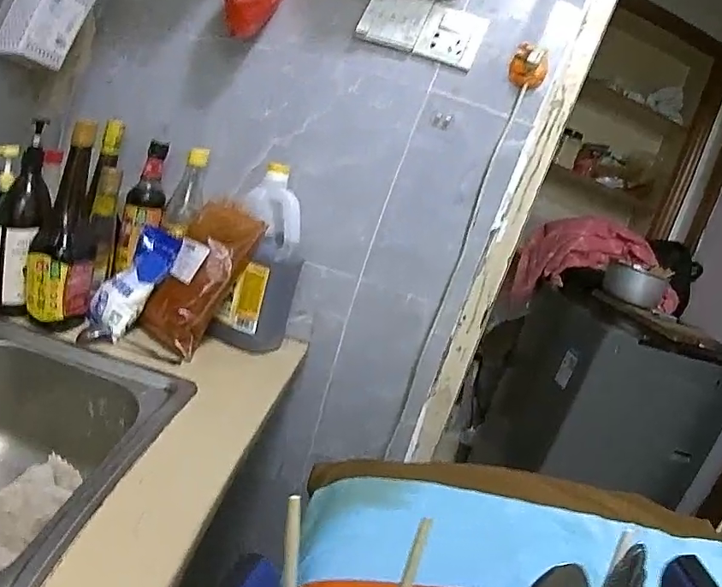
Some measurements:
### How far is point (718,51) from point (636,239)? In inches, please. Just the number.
38

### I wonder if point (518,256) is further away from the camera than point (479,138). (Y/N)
Y

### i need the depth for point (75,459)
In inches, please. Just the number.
23

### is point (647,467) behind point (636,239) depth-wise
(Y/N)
N

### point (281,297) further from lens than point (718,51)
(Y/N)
N

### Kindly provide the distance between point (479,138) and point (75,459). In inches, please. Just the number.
27

